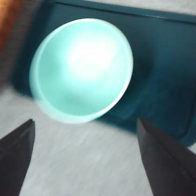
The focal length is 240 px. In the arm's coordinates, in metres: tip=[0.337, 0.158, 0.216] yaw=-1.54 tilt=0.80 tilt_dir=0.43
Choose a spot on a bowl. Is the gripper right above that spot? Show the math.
Bowl: at (81, 70)
Going straight down, the gripper lands at: (141, 143)
Error right in the picture ≈ -0.074 m
Error up in the picture ≈ 0.098 m
Picture right, in the arm's axes = (cos(yaw), sin(yaw)) = (cos(-1.54), sin(-1.54)) = (0.031, -1.000)
Picture up, in the arm's axes = (-sin(yaw), cos(yaw)) = (1.000, 0.031)
Move = error right * picture right + error up * picture up = -0.074 * (0.031, -1.000) + 0.098 * (1.000, 0.031) = (0.096, 0.077) m
Target = tip + move = (0.337, 0.158) + (0.096, 0.077) = (0.433, 0.235) m
Length of the move = sqrt(0.096^2 + 0.077^2) = 0.123 m
Lined up (within 0.02 m)? 0.123 >= 0.02, so no
